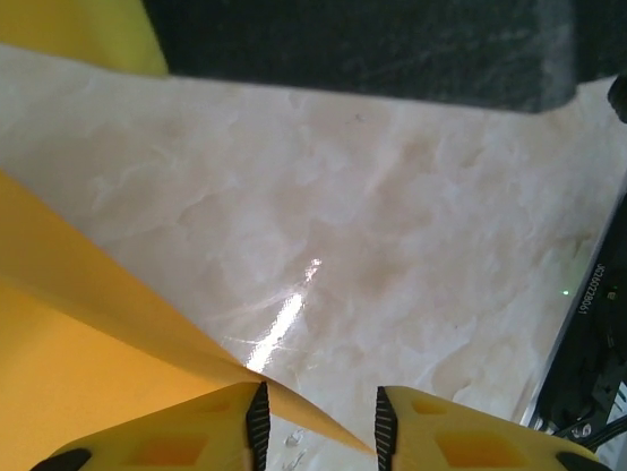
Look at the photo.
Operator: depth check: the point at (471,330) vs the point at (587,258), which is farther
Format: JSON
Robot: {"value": "point at (587,258)"}
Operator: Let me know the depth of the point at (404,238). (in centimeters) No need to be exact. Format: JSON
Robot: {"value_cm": 23}
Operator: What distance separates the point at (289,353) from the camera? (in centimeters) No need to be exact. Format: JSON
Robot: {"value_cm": 20}
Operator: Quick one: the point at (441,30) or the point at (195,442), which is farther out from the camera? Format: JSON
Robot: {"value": "point at (195,442)"}
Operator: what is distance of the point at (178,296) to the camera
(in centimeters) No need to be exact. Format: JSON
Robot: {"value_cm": 17}
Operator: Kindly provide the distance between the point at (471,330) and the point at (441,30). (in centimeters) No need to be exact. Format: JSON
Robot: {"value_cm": 25}
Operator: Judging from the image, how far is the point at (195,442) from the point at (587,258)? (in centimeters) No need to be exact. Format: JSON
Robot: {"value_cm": 34}
